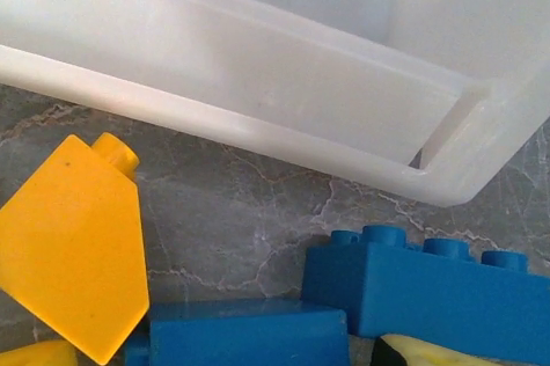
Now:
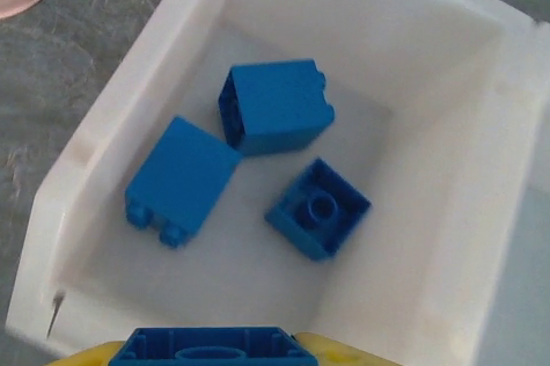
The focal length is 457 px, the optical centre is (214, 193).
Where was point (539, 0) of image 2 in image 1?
out of view
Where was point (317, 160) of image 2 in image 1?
out of view
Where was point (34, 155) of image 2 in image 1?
out of view
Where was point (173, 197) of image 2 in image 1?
out of view
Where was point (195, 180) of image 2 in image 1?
out of view
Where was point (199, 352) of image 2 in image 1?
on the gripper
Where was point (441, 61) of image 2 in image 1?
out of view
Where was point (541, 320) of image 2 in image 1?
out of view
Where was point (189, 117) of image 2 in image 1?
out of view
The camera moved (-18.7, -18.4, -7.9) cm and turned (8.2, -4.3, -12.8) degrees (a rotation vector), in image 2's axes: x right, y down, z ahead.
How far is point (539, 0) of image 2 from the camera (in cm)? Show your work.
Match in image 1: out of view, so can't triangulate
Depth ~ 27.7 cm
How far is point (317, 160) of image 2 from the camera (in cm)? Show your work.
Match in image 1: out of view, so can't triangulate
Depth ~ 19.6 cm
